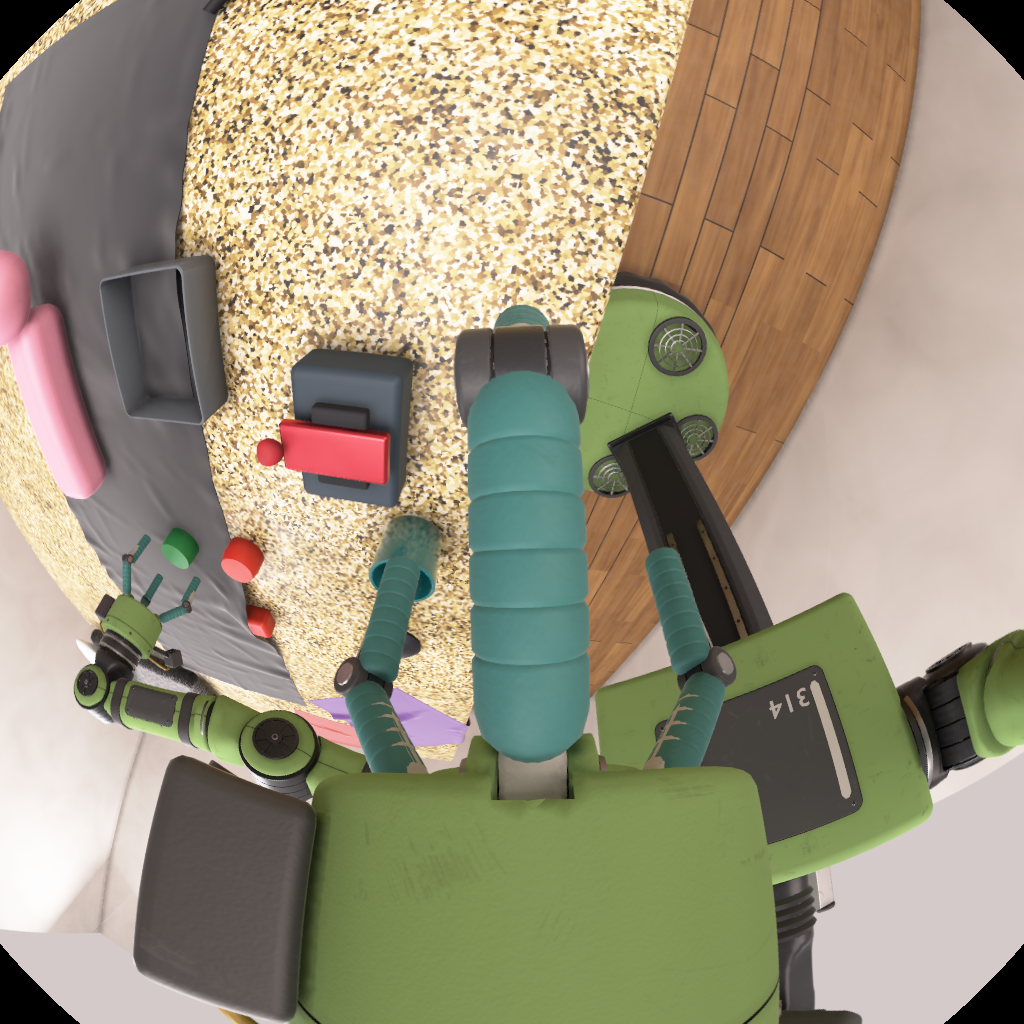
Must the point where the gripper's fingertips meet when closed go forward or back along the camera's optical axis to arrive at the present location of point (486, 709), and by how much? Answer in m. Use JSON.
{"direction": "back", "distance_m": 0.093}

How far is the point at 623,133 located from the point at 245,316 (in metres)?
0.355

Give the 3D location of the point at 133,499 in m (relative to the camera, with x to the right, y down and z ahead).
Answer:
(-0.594, -0.020, 0.436)

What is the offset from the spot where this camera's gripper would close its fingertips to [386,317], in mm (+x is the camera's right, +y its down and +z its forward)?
(-111, -160, 168)

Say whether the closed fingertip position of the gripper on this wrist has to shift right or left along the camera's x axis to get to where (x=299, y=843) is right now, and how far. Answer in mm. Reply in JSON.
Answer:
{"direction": "left", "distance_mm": 32}

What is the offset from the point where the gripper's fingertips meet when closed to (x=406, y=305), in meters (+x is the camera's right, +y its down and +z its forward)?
(-0.093, -0.167, 0.162)

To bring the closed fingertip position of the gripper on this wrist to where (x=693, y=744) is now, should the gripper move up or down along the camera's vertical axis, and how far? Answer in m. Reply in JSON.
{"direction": "down", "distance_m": 0.062}

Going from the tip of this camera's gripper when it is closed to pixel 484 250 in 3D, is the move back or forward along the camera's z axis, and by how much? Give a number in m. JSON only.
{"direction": "forward", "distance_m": 0.133}

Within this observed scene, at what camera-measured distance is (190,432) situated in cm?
36.5

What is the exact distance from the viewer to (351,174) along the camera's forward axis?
0.216 m

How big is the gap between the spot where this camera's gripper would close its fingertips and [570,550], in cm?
9.1

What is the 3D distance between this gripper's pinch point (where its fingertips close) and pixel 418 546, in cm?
30.3

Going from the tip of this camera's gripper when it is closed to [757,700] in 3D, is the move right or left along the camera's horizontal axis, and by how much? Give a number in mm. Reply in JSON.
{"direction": "right", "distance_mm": 199}

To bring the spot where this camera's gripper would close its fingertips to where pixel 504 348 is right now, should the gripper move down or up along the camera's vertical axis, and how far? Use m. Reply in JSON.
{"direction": "up", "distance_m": 0.017}

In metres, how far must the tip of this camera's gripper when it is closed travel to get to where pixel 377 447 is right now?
0.215

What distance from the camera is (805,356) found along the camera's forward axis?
0.960m

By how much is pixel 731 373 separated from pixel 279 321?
3.798 ft

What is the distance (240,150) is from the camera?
0.182 m

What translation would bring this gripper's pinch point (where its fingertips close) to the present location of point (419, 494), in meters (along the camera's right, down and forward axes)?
(-0.106, -0.016, 0.296)

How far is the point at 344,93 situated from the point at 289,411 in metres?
0.304
